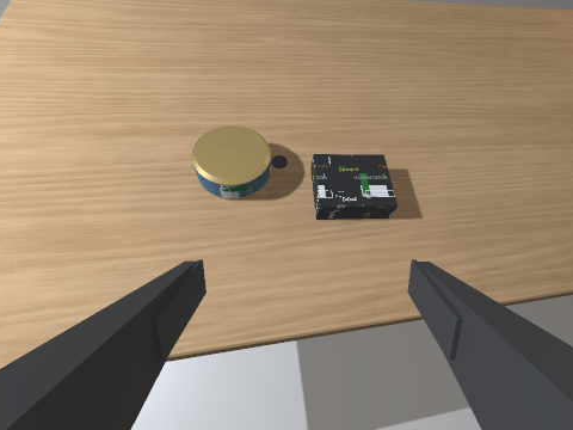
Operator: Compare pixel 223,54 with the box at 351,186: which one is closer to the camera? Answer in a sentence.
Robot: Between pixel 223,54 and the box at 351,186, the one more in the foreground is the box at 351,186.
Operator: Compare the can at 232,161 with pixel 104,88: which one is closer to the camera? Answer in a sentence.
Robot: Between the can at 232,161 and pixel 104,88, the one more in the foreground is the can at 232,161.
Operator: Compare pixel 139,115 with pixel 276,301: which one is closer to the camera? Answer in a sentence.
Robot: Between pixel 139,115 and pixel 276,301, the one more in the foreground is pixel 276,301.
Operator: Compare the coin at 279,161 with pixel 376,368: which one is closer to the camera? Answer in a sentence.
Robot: Between the coin at 279,161 and pixel 376,368, the one more in the foreground is the coin at 279,161.
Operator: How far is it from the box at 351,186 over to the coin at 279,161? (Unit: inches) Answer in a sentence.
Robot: The real-world distance between the box at 351,186 and the coin at 279,161 is approximately 3.9 in.
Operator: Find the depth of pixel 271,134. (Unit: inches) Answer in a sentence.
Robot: Pixel 271,134 sits 15.5 in from the camera.
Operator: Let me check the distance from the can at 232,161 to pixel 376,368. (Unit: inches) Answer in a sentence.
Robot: The distance separating the can at 232,161 and pixel 376,368 is roughly 29.4 in.
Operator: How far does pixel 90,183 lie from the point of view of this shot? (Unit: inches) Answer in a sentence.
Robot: Pixel 90,183 appears at a camera distance of 13.5 in.
